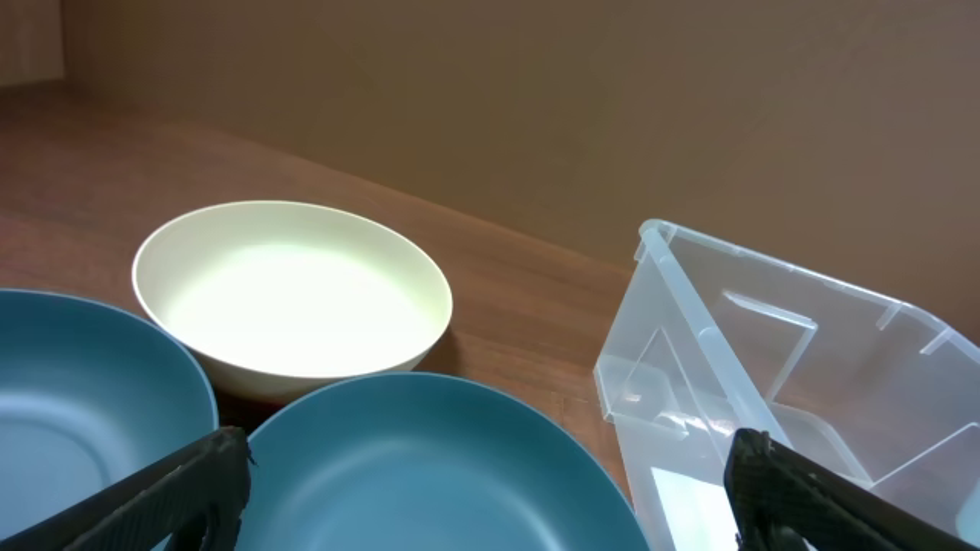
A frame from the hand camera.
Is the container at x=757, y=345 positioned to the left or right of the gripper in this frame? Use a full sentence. In this image, the container at x=757, y=345 sits on the gripper's right.
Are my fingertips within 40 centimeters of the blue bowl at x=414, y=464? Yes
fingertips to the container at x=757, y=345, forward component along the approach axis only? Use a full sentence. Counting only the direction the gripper points, the container at x=757, y=345 is ahead of the jaw tips by 30.4 centimeters.
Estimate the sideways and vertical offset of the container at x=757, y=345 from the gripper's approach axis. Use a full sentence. To line the gripper up with the container at x=757, y=345 in its own frame, it should move 24.1 centimeters to the right and 18.0 centimeters down.
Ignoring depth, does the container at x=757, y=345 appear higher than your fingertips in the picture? Yes.
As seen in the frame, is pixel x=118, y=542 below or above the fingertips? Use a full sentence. In the frame, pixel x=118, y=542 is below the fingertips.
